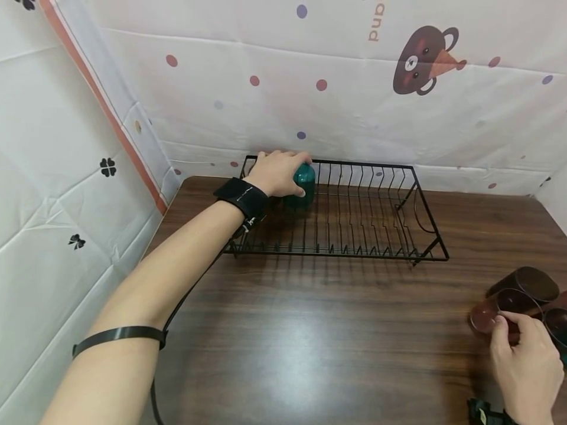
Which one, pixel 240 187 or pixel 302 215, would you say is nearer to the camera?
pixel 240 187

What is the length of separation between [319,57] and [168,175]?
49.4 centimetres

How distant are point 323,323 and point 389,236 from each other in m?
0.257

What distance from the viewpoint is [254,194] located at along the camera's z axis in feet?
1.406

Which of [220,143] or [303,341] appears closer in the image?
[303,341]

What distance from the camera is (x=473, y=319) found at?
1.547 feet

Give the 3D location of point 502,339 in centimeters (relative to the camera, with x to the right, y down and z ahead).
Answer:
(31.7, 20.5, 36.3)

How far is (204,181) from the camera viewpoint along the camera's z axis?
31.03 inches

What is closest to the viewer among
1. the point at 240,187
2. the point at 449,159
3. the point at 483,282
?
the point at 240,187

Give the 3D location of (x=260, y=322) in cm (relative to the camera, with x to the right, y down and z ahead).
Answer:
(-4.0, 21.6, 49.5)

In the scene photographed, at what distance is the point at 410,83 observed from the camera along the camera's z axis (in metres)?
0.471

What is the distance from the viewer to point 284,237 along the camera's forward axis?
0.610 metres

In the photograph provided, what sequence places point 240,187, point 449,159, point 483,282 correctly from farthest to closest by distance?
1. point 449,159
2. point 483,282
3. point 240,187

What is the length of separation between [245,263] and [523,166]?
730 mm

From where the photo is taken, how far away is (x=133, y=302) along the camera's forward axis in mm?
303

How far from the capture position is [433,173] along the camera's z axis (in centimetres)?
66.7

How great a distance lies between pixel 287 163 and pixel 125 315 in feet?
1.104

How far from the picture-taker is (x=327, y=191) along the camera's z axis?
2.163 feet

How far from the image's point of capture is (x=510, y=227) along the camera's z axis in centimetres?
62.7

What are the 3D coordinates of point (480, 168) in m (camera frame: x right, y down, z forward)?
(0.502, -0.124, 0.643)

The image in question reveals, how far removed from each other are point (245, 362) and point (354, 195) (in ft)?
1.438

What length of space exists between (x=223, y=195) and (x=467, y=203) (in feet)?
2.187

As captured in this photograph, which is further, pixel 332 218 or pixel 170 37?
pixel 332 218
